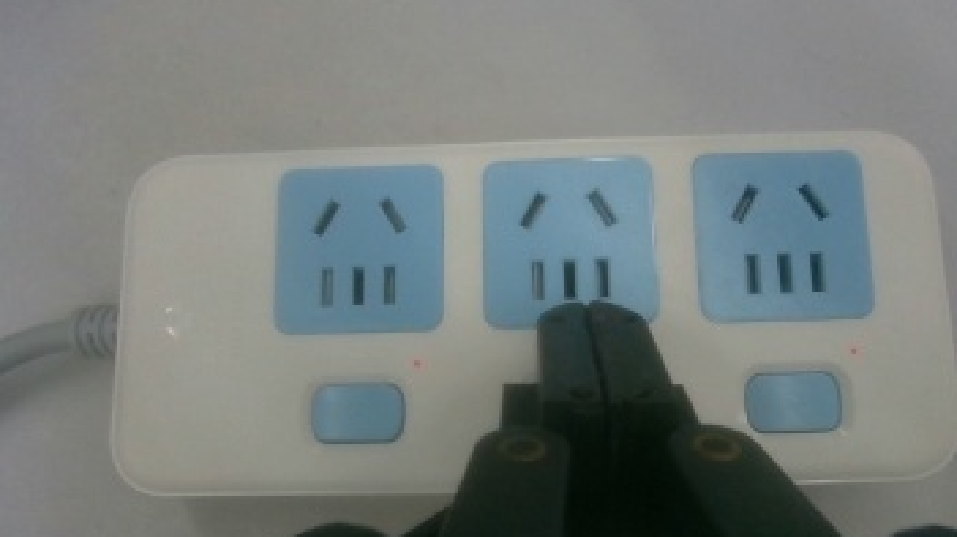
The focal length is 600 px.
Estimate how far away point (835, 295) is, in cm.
11.3
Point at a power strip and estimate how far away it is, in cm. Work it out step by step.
Pixel: (347, 276)
Opposite edges: (120, 328), (946, 303)
Span in the image = sqrt((946 - 120)^2 + (328 - 303)^2) = 826 px
Actual span ≈ 16.2 cm
Distance = focal length * actual span / span in the image = 600 * 16.2 / 826 = 11.8 cm
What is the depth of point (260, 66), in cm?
15.8
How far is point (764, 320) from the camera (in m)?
0.113
